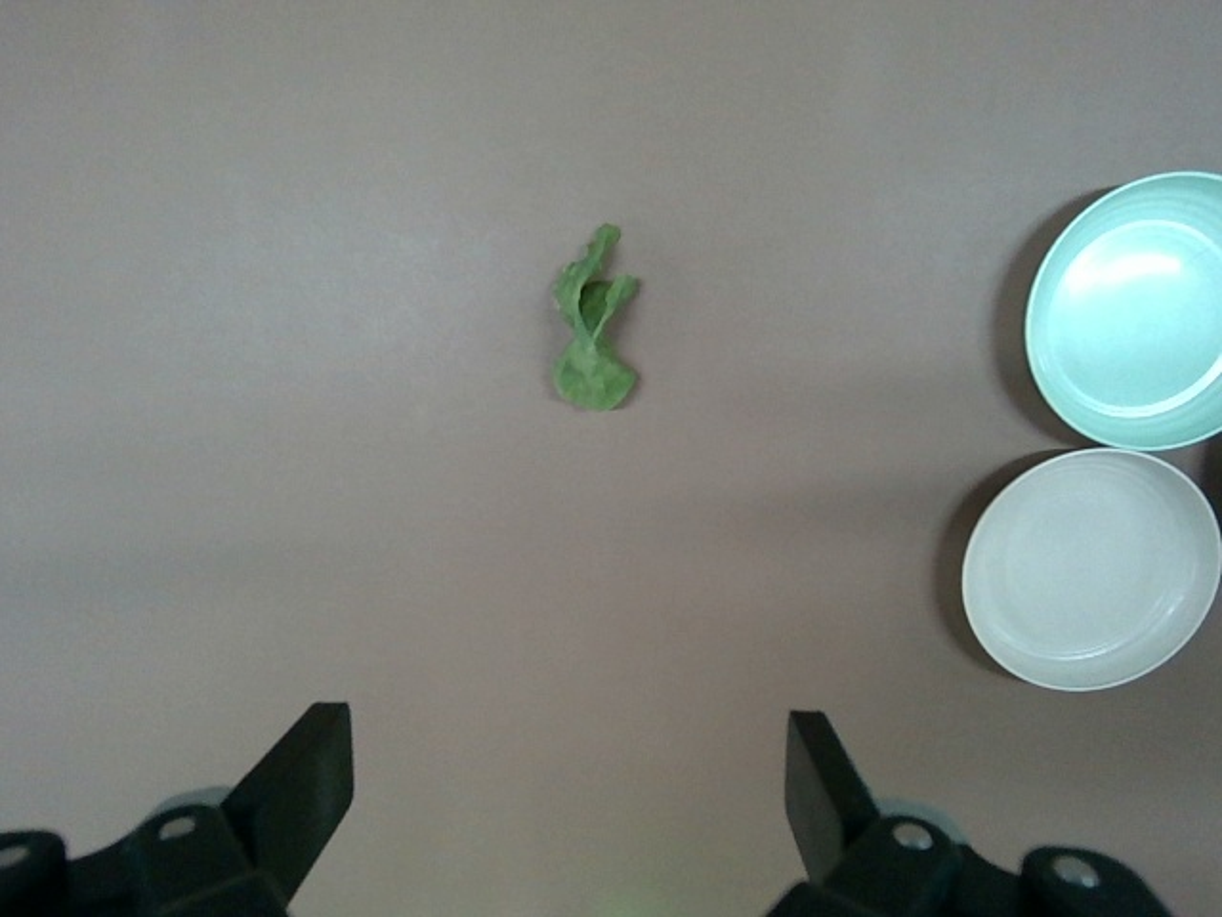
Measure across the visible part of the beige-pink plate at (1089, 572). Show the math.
Physical size ~ 19.7 cm
Opposite edges: (1091, 449), (1091, 690)
Size in the image = 690 - 449 = 241 px
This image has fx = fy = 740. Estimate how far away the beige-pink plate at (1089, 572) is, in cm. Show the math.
Distance = focal length * physical size / size in the image = 740 * 19.7 / 241 = 60.5 cm
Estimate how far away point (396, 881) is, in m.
0.66
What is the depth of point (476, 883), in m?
0.66
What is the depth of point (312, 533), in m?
0.60
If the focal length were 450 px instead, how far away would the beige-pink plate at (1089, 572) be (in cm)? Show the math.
Distance = focal length * physical size / size in the image = 450 * 19.7 / 241 = 36.8 cm
